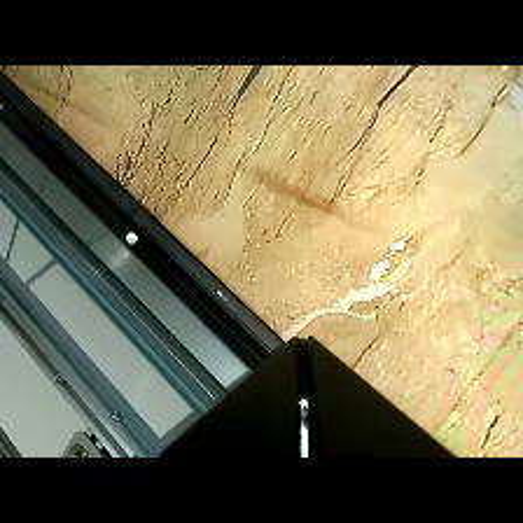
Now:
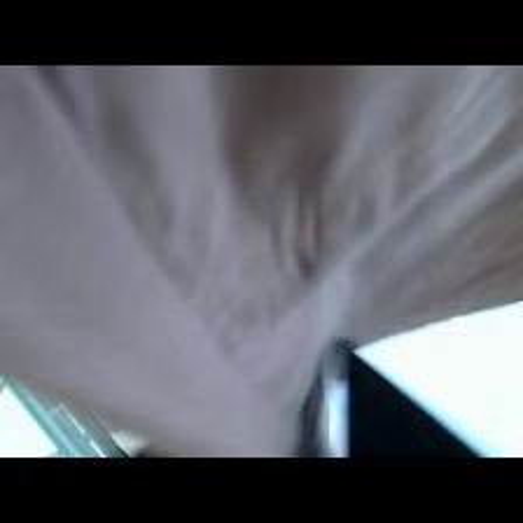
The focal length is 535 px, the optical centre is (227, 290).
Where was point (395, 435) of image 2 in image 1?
on the gripper
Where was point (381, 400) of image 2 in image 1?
on the gripper
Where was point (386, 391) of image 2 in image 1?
on the gripper
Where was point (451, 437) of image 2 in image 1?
on the gripper
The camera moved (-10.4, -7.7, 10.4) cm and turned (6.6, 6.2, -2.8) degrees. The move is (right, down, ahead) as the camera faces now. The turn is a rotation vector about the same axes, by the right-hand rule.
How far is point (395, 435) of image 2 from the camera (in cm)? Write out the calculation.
Match in image 1: it moves with the camera, so can't triangulate
Depth: about 10.4 cm
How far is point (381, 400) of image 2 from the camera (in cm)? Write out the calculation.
Match in image 1: it moves with the camera, so can't triangulate
Depth: about 12.0 cm
